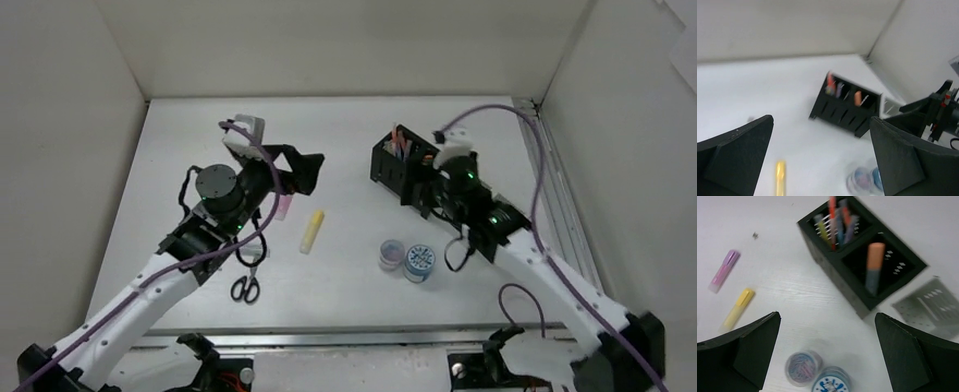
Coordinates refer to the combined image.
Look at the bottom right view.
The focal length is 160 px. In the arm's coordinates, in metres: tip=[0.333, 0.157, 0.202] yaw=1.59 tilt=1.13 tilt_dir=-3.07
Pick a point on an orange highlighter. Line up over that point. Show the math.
Orange highlighter: at (875, 263)
Where the gripper would land: (839, 328)
Error right in the picture: about 0.067 m
Error up in the picture: about 0.098 m
Picture right, in the arm's axes = (cos(yaw), sin(yaw)) = (cos(1.59), sin(1.59)) = (-0.019, 1.000)
Picture up, in the arm's axes = (-sin(yaw), cos(yaw)) = (-1.000, -0.019)
Move = error right * picture right + error up * picture up = 0.067 * (-0.019, 1.000) + 0.098 * (-1.000, -0.019) = (-0.099, 0.065) m
Target = tip + move = (0.333, 0.157) + (-0.099, 0.065) = (0.234, 0.222) m
Length of the move = sqrt((-0.099)^2 + 0.065^2) = 0.118 m
Lined up before moving (within 0.02 m)? 0.118 >= 0.02, so no
